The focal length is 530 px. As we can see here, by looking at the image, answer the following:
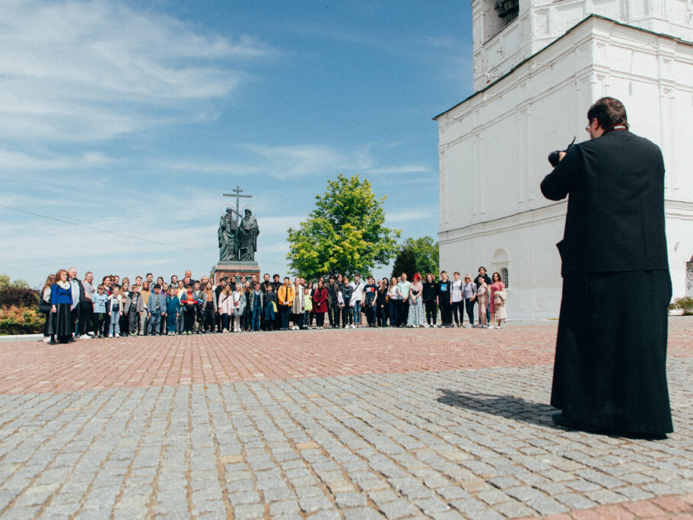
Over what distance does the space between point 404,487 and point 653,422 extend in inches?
72.9

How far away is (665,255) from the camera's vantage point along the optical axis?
12.1 feet

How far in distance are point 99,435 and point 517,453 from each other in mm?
2873

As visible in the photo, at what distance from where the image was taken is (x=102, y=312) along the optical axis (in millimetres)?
16031

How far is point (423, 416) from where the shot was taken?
4.13m

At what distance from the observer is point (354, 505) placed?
2.48 meters

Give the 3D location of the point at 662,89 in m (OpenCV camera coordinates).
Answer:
(15.87, -8.56, 26.50)

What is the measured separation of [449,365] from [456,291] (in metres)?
10.9

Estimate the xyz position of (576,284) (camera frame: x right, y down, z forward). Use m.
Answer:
(1.69, 0.18, 3.86)

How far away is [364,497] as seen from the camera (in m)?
2.56

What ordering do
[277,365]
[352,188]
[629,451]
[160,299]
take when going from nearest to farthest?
[629,451] < [277,365] < [160,299] < [352,188]

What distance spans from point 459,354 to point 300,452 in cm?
603

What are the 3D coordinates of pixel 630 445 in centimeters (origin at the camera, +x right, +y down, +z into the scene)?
(181, 118, 336)

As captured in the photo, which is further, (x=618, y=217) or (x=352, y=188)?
(x=352, y=188)

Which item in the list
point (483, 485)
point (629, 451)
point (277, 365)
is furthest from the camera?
point (277, 365)

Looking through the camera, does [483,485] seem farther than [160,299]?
No

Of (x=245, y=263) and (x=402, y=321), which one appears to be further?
(x=245, y=263)

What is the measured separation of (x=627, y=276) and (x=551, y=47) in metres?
27.4

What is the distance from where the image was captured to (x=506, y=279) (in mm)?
30777

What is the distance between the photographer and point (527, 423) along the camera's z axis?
3.90m

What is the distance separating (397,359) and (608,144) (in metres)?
5.04

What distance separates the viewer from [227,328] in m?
18.8

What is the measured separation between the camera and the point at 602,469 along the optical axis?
2.88 meters
